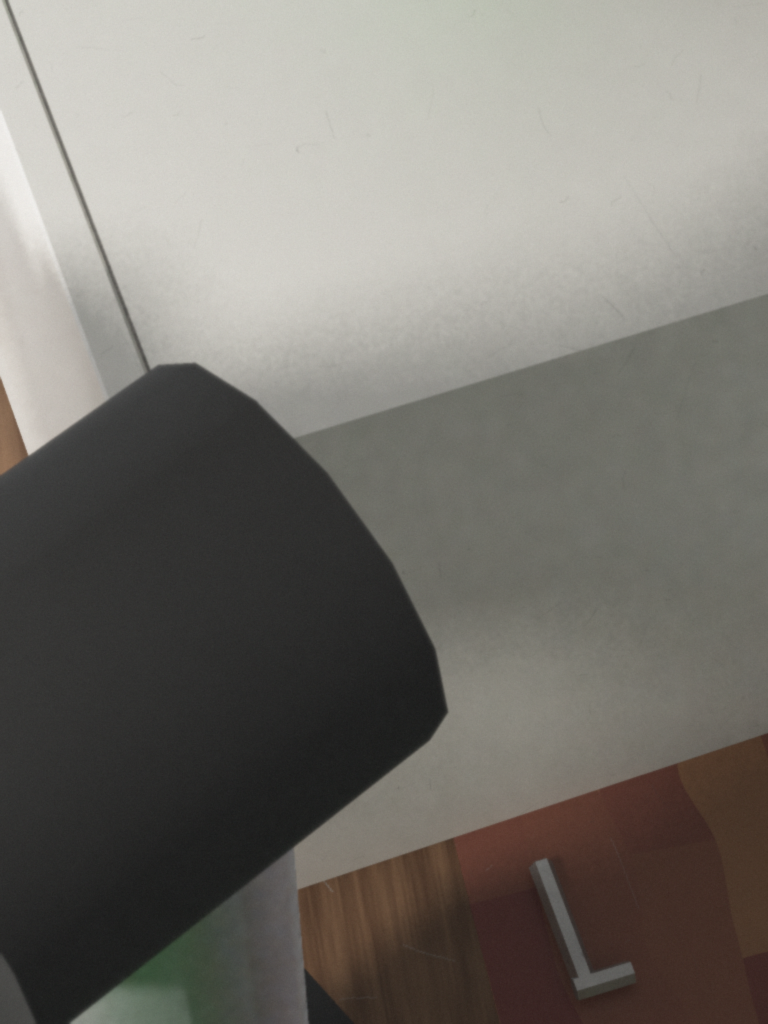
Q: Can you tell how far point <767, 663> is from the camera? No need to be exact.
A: 108 centimetres
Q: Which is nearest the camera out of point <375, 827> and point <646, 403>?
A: point <646, 403>
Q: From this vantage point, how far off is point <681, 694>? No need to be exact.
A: 108 centimetres
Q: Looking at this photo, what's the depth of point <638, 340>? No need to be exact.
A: 86 centimetres
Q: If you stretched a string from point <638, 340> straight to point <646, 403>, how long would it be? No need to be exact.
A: 4 centimetres
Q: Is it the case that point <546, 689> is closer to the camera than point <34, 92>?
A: no
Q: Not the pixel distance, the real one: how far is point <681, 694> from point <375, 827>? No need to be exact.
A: 12 centimetres
